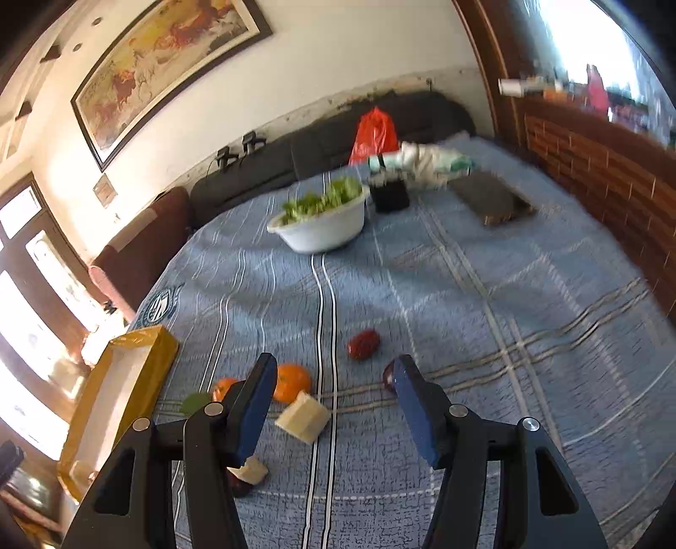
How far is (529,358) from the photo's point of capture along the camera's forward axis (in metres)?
0.148

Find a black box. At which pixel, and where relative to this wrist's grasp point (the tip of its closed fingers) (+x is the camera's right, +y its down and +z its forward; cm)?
(391,194), offset (8.3, -18.0, 22.9)

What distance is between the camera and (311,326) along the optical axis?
266mm

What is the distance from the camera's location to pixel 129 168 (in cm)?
150.0

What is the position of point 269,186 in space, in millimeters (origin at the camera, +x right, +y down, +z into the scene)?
(-380, -622, 1416)

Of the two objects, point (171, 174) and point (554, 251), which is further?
point (171, 174)

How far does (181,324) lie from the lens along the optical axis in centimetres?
38.6

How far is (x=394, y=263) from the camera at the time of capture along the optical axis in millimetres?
290

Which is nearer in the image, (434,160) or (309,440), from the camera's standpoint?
(309,440)

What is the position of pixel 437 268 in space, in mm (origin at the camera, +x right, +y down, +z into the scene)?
(108, -25, 256)

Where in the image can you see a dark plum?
[388, 378]

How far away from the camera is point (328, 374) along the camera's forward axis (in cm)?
22.1

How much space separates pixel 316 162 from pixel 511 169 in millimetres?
1176

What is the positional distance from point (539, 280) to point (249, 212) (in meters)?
0.654

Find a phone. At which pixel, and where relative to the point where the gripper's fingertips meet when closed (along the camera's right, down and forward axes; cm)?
(490, 199), offset (21.1, -16.3, 16.1)

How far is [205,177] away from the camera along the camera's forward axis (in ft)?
4.884

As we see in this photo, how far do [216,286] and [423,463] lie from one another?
0.402m

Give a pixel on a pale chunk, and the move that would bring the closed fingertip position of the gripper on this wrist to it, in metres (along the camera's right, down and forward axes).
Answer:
(303, 417), offset (-0.023, 0.055, 0.042)

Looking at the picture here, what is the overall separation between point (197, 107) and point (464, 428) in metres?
2.027

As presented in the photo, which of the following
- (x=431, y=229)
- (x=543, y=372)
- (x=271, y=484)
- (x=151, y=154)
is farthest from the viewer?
(x=151, y=154)

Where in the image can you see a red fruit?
(362, 344)

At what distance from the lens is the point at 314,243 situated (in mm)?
328
